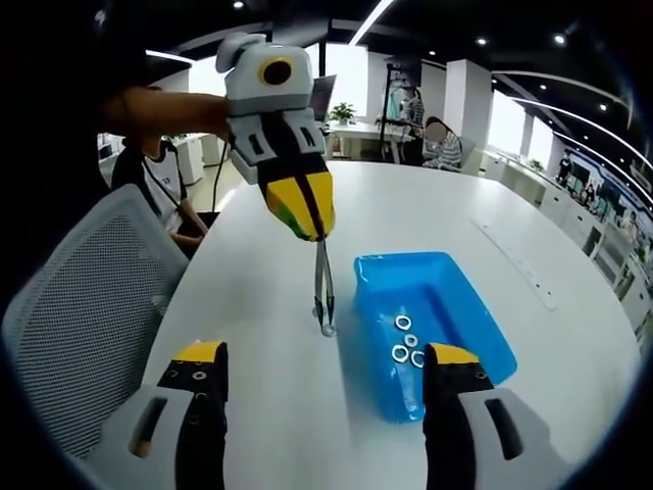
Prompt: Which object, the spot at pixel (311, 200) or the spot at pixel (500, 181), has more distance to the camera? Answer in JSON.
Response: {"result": "spot at pixel (500, 181)"}

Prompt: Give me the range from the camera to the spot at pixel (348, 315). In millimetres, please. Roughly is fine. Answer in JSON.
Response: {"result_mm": 229}

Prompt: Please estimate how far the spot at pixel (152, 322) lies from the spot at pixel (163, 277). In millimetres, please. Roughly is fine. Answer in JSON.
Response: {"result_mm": 69}

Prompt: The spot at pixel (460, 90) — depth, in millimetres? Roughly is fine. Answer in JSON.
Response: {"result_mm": 2558}

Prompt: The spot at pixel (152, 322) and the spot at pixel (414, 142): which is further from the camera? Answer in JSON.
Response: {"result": "spot at pixel (414, 142)"}

